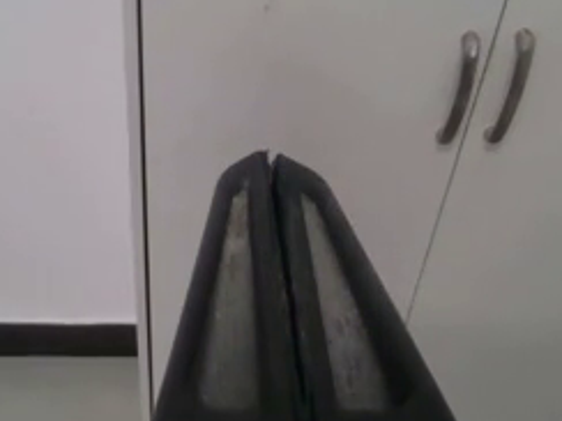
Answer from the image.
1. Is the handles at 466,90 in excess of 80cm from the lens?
no
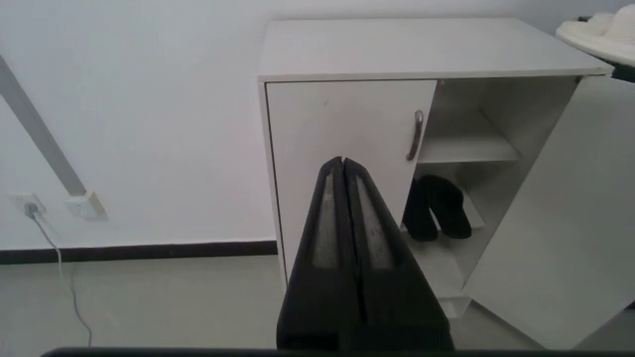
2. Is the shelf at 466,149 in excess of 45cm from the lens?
yes
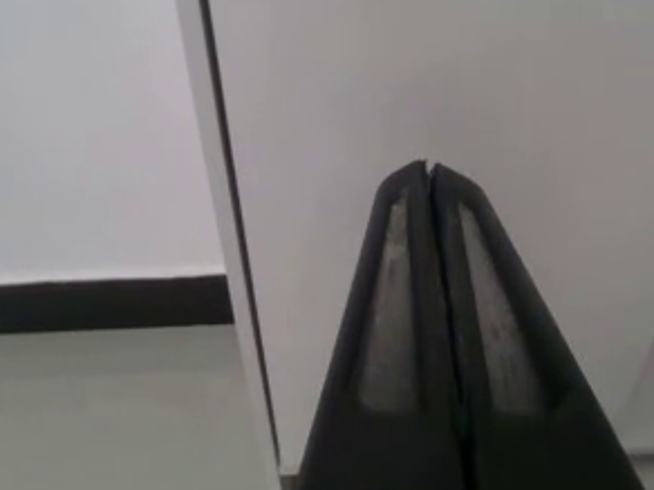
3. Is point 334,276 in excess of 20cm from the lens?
yes
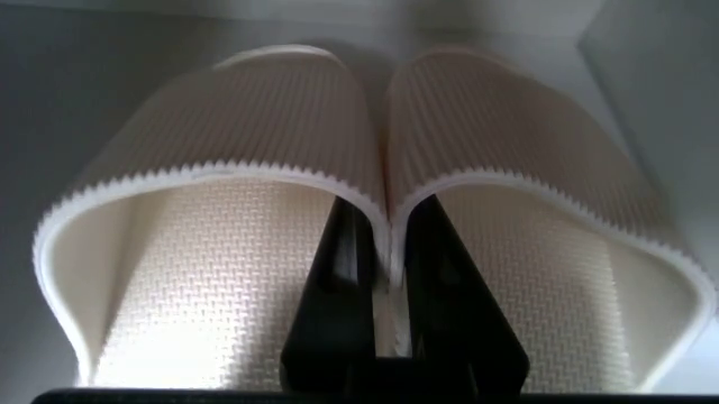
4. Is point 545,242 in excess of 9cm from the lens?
yes
